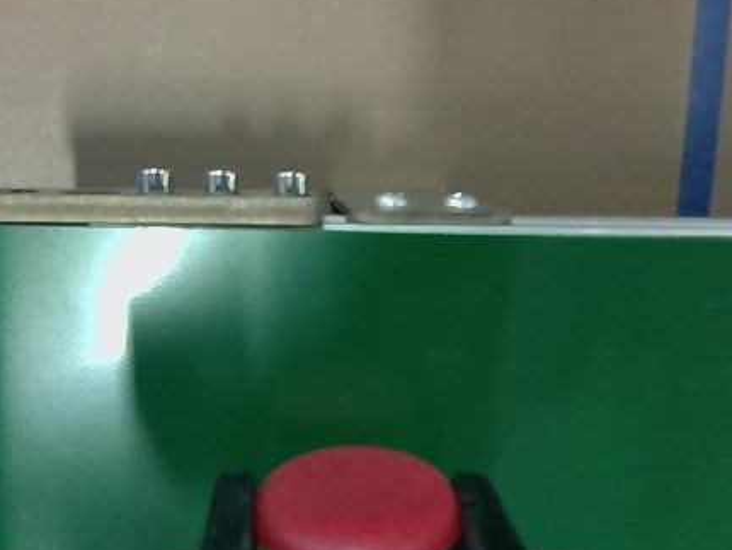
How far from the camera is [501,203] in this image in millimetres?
235

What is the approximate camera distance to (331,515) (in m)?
0.139

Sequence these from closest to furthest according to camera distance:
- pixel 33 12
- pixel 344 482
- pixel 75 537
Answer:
pixel 344 482 → pixel 75 537 → pixel 33 12

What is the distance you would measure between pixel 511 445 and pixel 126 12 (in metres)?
0.153

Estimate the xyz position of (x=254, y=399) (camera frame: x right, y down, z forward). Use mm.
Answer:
(-24, 26, 168)

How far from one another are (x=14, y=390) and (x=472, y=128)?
14.1 cm

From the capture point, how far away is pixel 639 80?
23.2 centimetres

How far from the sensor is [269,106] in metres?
0.223

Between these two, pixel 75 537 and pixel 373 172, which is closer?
pixel 75 537

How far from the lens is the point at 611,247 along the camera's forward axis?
0.555 feet

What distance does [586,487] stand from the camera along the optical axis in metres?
0.179

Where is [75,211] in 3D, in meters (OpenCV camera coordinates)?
(-0.059, -0.013, 0.155)

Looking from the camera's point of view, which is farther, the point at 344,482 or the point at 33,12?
the point at 33,12

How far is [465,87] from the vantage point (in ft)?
0.747

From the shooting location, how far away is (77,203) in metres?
0.155

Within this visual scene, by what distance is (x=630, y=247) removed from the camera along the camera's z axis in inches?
6.68

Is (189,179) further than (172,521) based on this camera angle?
Yes

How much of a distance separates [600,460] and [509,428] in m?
0.021

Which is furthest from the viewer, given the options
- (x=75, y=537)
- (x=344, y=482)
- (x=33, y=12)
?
(x=33, y=12)

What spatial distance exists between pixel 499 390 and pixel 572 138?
3.69 inches

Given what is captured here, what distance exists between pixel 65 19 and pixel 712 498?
0.665ft

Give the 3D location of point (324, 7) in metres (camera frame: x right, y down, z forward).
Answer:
(-0.012, -0.076, 0.220)

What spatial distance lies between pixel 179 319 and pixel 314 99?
0.089m
